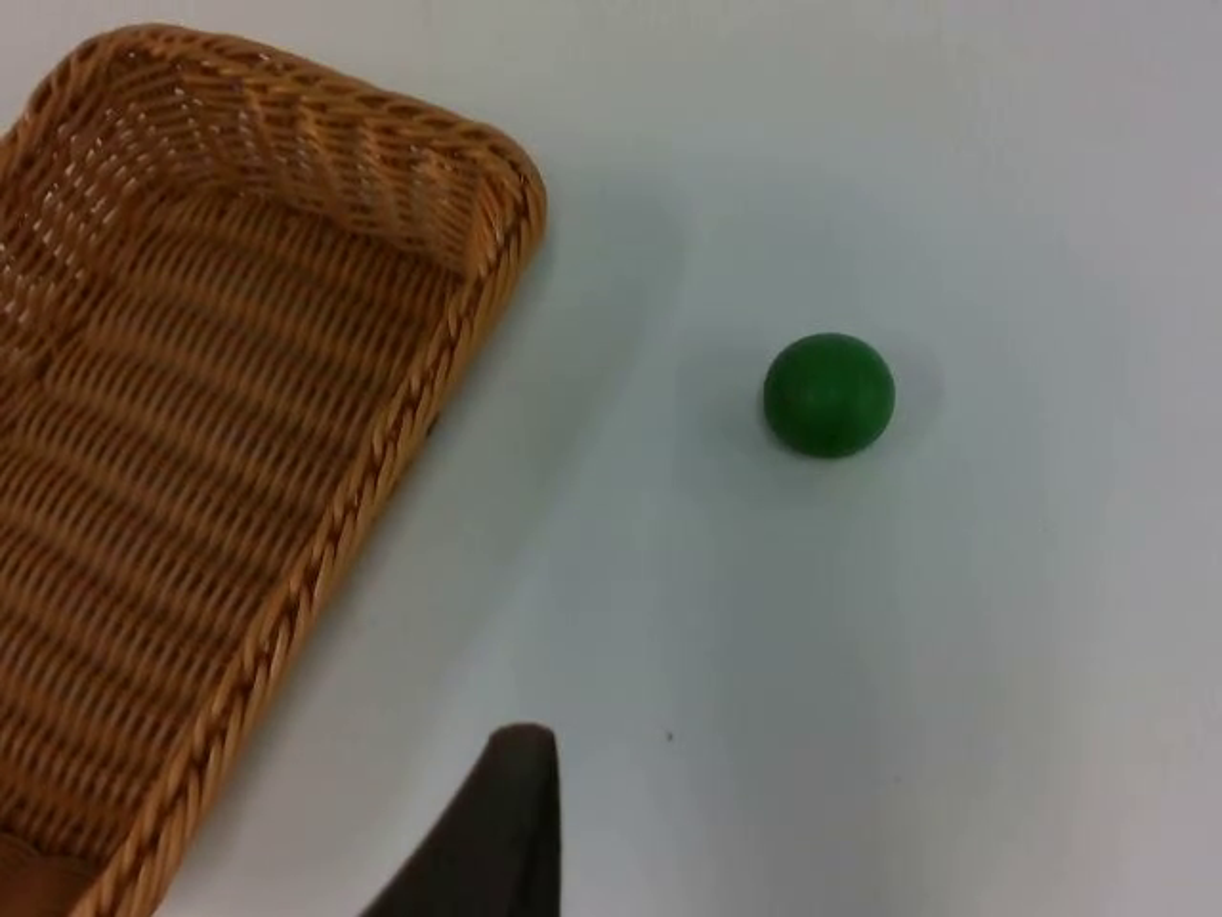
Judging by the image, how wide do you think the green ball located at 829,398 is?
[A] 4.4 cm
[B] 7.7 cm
A
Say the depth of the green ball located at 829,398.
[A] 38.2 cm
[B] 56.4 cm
A
